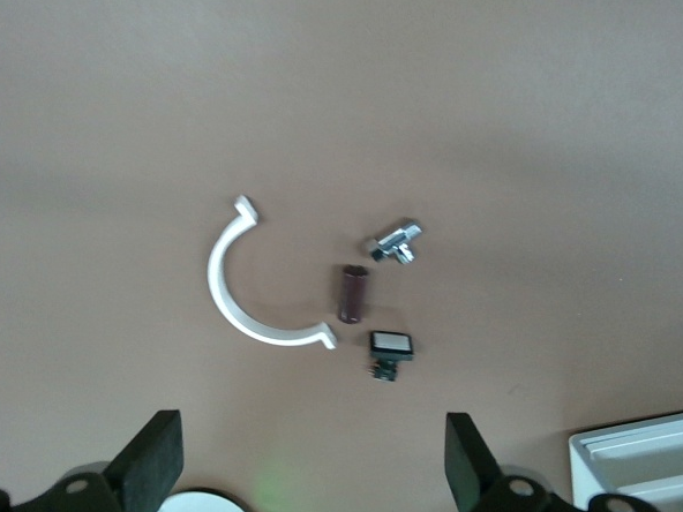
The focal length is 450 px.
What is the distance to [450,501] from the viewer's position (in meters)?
0.65

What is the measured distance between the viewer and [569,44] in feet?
1.39

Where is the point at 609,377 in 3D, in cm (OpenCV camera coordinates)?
(34.3, 15.6, 56.3)

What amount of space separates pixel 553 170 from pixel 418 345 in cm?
24.9

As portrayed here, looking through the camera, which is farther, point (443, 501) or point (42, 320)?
point (443, 501)

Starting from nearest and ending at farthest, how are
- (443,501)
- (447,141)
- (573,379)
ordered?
(447,141), (573,379), (443,501)

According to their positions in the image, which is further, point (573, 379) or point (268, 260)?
point (573, 379)

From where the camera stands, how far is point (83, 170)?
47.0cm

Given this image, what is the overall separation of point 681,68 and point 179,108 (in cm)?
48.9

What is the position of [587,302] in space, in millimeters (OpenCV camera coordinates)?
(291, 55, 524)

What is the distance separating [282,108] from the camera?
1.467 ft

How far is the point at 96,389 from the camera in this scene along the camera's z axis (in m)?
0.57

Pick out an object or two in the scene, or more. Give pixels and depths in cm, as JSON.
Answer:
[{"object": "cabinet", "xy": [651, 448], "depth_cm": 57.3}]

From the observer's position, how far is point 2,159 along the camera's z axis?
467mm

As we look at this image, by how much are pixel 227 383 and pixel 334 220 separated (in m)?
0.26

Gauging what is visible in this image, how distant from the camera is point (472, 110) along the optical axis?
17.56 inches

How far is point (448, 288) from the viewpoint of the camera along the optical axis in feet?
1.70

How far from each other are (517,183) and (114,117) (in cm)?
41.9
